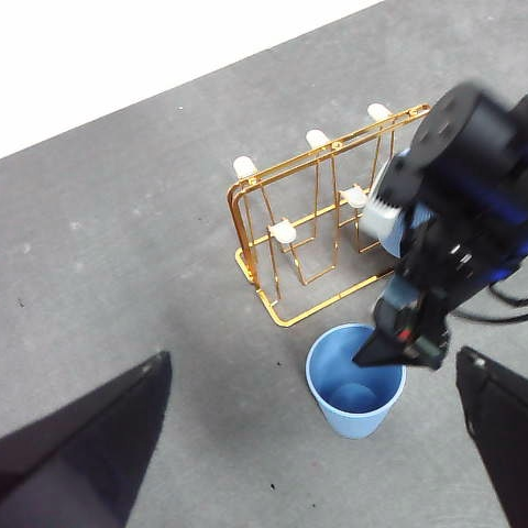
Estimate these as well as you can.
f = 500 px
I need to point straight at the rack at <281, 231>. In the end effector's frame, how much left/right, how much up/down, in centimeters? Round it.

3 centimeters left, 6 centimeters down.

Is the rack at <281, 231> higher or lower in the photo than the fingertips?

Higher.

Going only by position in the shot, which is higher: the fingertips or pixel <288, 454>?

The fingertips.

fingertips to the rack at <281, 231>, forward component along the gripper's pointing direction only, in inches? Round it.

About 13 inches.

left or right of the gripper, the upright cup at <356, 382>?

Right.

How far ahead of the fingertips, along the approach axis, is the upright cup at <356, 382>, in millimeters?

About 325 millimeters.

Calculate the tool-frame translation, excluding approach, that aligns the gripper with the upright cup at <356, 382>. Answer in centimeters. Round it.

4 centimeters right, 22 centimeters down.

